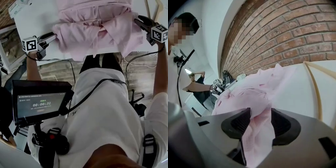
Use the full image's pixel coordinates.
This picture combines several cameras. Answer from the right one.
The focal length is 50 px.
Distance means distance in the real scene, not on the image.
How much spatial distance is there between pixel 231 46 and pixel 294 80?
2.744 ft

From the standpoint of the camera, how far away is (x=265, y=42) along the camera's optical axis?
314 mm

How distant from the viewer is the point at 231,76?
1437mm

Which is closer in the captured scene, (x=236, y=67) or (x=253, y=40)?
(x=253, y=40)

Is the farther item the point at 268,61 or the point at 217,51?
the point at 217,51

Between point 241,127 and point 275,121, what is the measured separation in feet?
0.222

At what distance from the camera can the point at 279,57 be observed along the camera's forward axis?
0.327 m

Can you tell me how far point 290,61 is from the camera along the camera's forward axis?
11.01 inches

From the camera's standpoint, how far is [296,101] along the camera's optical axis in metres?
0.099

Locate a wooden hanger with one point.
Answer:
(330, 82)

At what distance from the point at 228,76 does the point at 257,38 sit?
1284mm

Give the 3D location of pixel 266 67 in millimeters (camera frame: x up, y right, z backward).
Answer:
(165, 144, -472)

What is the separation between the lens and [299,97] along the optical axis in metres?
0.099

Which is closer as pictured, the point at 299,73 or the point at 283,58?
the point at 299,73

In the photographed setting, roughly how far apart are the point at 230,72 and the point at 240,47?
94.1 cm

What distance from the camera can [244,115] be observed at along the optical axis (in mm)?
90

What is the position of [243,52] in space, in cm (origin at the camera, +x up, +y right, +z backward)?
(37.1, -10.4, -54.0)

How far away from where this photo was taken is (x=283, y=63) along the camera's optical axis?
1.069 feet

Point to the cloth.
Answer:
(249, 95)
